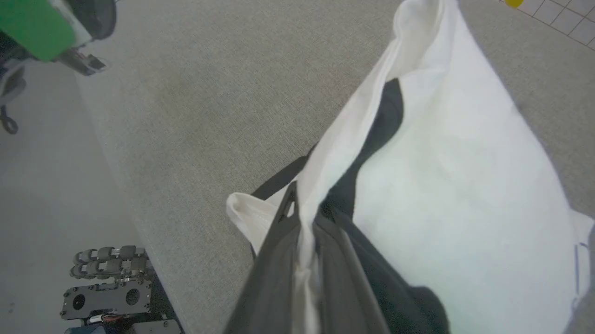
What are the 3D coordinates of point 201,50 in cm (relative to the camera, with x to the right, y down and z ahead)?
(-11.8, -14.5, 28.3)

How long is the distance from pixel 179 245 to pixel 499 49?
352 mm

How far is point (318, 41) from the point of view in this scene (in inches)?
9.76

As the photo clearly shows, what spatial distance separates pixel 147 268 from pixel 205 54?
15.25 inches

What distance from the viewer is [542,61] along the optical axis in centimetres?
20.0

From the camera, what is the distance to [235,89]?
0.785 feet

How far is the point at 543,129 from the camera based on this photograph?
168 millimetres

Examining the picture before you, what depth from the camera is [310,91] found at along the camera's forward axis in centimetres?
21.7

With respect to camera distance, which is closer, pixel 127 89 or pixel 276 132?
pixel 276 132

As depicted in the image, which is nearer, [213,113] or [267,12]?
[213,113]

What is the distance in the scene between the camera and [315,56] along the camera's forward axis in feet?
0.778

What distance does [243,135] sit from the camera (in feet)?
0.702

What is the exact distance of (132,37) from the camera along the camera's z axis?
1.085ft

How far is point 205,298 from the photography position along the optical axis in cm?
18.5

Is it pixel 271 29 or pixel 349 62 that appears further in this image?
pixel 271 29

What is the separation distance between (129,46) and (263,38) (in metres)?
0.210

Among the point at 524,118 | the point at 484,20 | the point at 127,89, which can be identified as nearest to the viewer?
the point at 524,118

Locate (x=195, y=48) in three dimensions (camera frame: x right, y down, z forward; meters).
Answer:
(-0.129, -0.150, 0.288)

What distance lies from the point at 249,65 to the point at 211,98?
5.5cm

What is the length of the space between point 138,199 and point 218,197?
88 mm

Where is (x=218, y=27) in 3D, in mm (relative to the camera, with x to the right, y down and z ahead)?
(-103, -185, 300)

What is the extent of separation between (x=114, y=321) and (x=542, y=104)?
26.08 inches

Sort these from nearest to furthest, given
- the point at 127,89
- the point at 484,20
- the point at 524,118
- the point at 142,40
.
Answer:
the point at 524,118 → the point at 484,20 → the point at 127,89 → the point at 142,40
